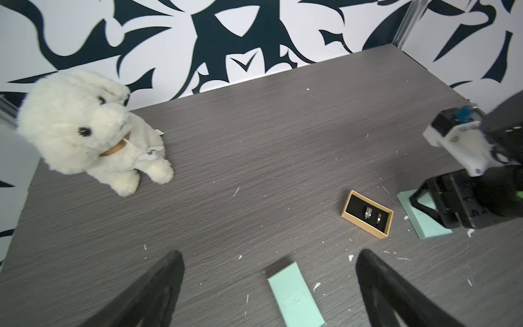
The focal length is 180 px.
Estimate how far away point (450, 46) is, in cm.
58.5
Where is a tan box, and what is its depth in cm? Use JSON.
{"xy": [364, 224], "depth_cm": 32.8}
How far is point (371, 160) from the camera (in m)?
0.420
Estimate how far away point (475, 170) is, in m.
0.231
